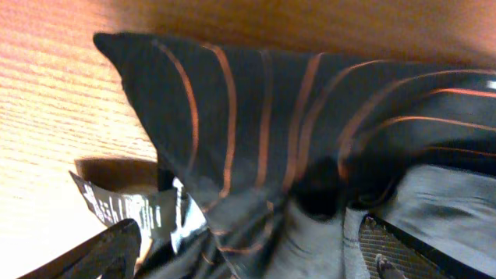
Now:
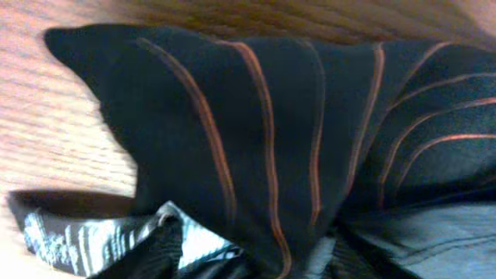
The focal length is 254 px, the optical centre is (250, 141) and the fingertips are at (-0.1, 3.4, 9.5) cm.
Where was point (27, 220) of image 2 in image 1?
[84, 188]
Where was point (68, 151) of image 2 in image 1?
[112, 133]
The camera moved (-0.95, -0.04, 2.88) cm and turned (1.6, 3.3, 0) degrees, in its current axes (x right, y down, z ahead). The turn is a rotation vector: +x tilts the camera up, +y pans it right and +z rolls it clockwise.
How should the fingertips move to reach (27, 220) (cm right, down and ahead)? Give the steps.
Same point in image 1: (84, 188)
Lens distortion: small
Corrected for the turn = (84, 188) rotated by (-1.6, -3.3, 0) degrees = (61, 197)
Disparity in x = 61 − 27 = 34 px
Pixels from centre = 61 − 250 = -189 px
Depth = (focal length × move right − pixels from centre × move ahead) / disparity = (254 × (-0.95) − (-189) × 2.88) / 34 = (-241.3 − (-544.32)) / 34 = 303.02 / 34 = 8.9 cm
Right of the camera = (x − centre x) × depth / focal length = (27 − 250) × 8.9 / 254 = -7.8 cm
Down from the camera = (y − centre y) × depth / focal length = (220 − 141) × 8.9 / 254 = 2.8 cm
From the fingertips = (right, down, depth) − fingertips = (-7.8, 2.8, 8.9) − (-0.1, 3.4, 9.5) = (-7.7, -0.6, -0.6) cm
Between the fingers? no
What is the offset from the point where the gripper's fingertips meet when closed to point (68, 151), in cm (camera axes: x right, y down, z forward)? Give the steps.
Same point in image 1: (112, 133)
Lens distortion: small
Corrected for the turn = (112, 133) rotated by (-1.6, -3.3, 0) degrees = (92, 140)
Disparity in x = 92 − 68 = 24 px
Pixels from centre = 92 − 250 = -158 px
Depth = (focal length × move right − pixels from centre × move ahead) / disparity = (254 × (-0.95) − (-158) × 2.88) / 24 = (-241.3 − (-455.04)) / 24 = 213.74 / 24 = 8.9 cm
Right of the camera = (x − centre x) × depth / focal length = (68 − 250) × 8.9 / 254 = -6.4 cm
Down from the camera = (y − centre y) × depth / focal length = (151 − 141) × 8.9 / 254 = 0.4 cm
From the fingertips = (right, down, depth) − fingertips = (-6.4, 0.4, 8.9) − (-0.1, 3.4, 9.5) = (-6.3, -3.0, -0.6) cm
Between the fingers? no
